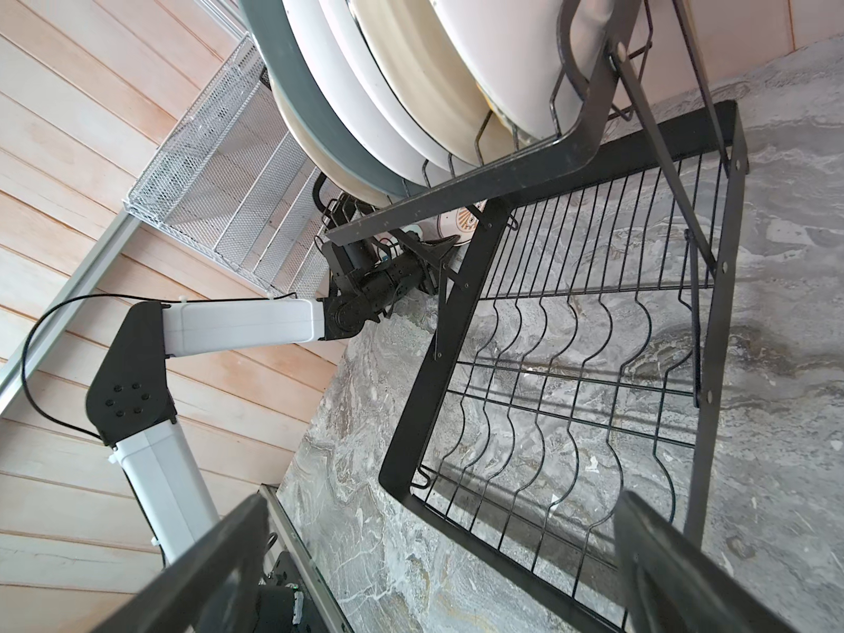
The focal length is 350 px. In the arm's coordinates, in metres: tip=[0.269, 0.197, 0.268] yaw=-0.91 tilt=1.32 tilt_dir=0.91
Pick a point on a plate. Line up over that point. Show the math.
Plate: pixel (427, 73)
Where the gripper would land: (700, 599)
Gap right in the image ≈ 0.034 m, after correcting for the viewing angle (in raw pixels, the point is left of the landing spot)
Gap up in the image ≈ 0.159 m
Image right, in the arm's axes = (cos(yaw), sin(yaw)) = (cos(-0.91), sin(-0.91)) = (0.614, -0.790)
Image up, in the arm's axes = (-sin(yaw), cos(yaw)) = (0.790, 0.614)
Move = gap right · image right + gap up · image up = 0.034 · (0.614, -0.790) + 0.159 · (0.790, 0.614) = (0.146, 0.071) m
Target = tip + move = (0.269, 0.197) + (0.146, 0.071) = (0.415, 0.268) m
Length of the move = √(0.146² + 0.071²) = 0.162 m
Lined up before the move (within 0.02 m)? 0.162 ≥ 0.02, so no
